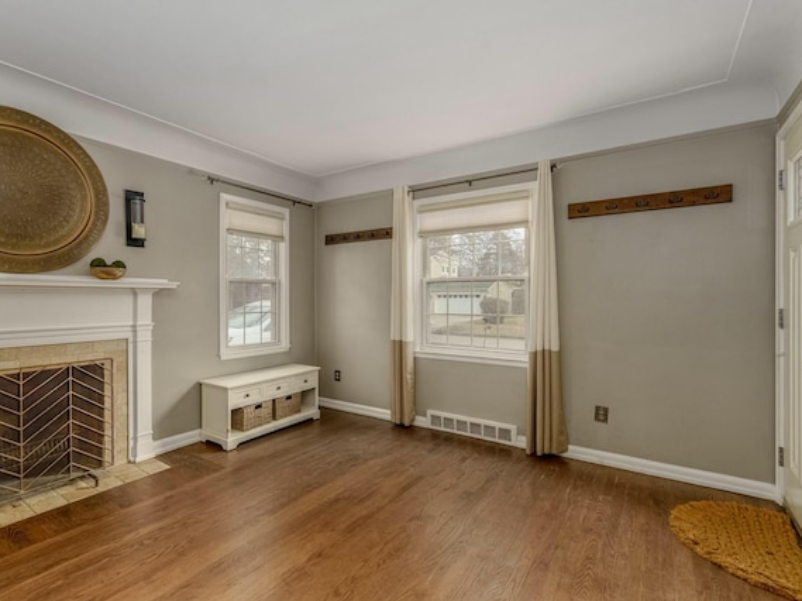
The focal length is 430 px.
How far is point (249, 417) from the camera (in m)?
3.814
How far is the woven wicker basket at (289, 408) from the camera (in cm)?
423.0
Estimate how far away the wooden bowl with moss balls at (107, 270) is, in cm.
304.9
